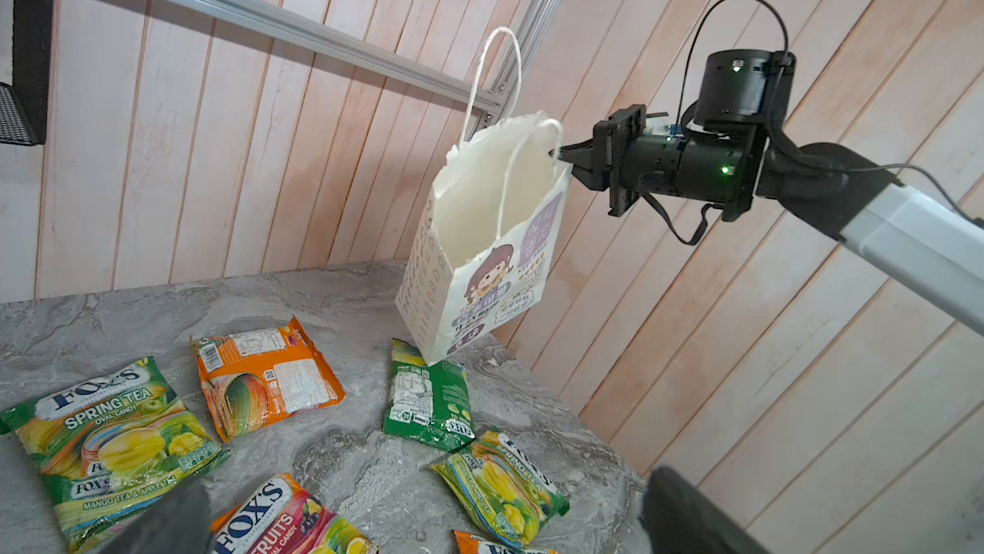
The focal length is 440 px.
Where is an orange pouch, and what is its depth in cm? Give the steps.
Pixel: (264, 371)
Endpoints: (203, 393), (320, 353)
Apparent size = sqrt((320 - 203)^2 + (393 - 353)^2) = 124 px
Actual size: about 14.1 cm
Depth = focal length * actual size / apparent size = 440 * 14.1 / 124 = 50.0 cm
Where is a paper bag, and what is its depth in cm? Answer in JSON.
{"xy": [458, 305], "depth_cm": 49.7}
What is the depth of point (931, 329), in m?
0.567
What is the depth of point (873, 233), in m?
0.332
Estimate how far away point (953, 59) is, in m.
0.553
